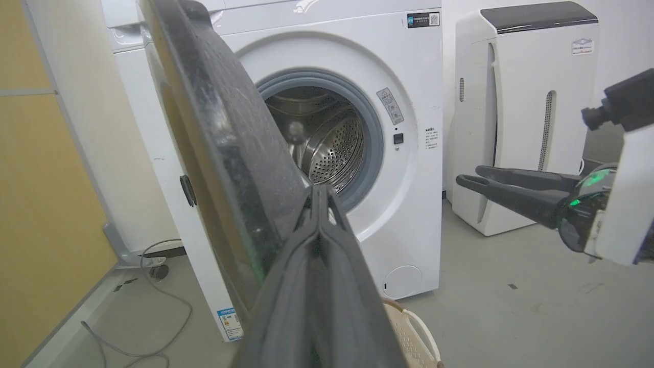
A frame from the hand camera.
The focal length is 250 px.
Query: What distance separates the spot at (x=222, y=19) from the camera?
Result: 42.7 cm or so.
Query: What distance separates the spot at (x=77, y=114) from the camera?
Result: 87.1 cm or so.
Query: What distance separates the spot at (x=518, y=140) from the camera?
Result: 75.0 cm or so.
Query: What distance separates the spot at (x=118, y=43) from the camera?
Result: 41.2 cm or so.
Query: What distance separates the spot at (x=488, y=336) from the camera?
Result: 57.9 cm or so.
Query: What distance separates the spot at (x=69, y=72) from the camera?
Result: 82.4 cm or so.
